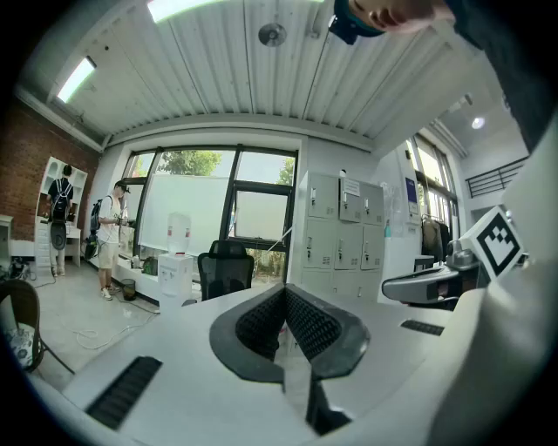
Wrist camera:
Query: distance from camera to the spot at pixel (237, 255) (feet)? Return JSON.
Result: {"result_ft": 3.9}
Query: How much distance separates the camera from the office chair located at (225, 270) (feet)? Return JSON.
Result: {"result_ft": 3.6}
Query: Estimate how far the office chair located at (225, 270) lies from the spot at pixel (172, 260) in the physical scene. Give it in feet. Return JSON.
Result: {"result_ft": 2.0}
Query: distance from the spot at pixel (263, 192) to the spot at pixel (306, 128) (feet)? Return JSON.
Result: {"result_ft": 3.6}
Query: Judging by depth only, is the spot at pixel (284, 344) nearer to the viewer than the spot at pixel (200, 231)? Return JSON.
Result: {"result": true}
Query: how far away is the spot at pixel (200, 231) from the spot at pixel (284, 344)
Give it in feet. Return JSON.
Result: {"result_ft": 5.8}
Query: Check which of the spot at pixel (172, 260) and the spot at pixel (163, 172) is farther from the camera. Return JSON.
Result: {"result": "spot at pixel (163, 172)"}
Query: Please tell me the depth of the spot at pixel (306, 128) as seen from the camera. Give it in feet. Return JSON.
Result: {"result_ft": 5.2}
